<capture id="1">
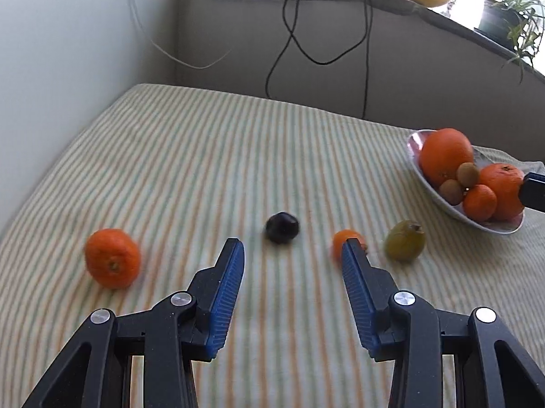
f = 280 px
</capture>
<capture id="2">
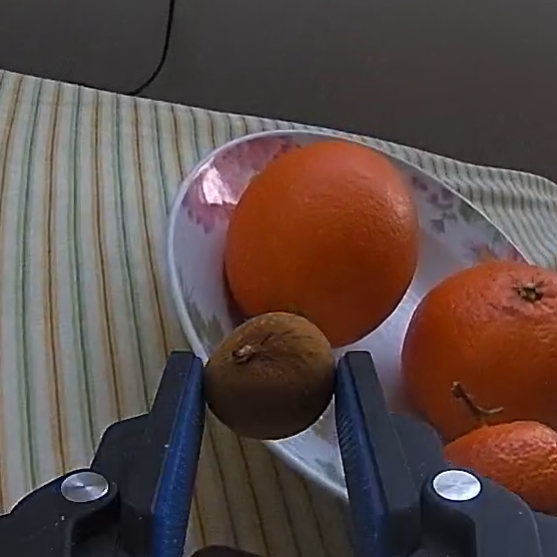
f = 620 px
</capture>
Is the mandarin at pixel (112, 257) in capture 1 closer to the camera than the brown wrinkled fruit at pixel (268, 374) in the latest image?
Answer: no
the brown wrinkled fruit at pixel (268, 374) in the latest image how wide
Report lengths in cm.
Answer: about 3 centimeters
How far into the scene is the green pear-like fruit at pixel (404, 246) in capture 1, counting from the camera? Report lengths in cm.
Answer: about 20 centimeters
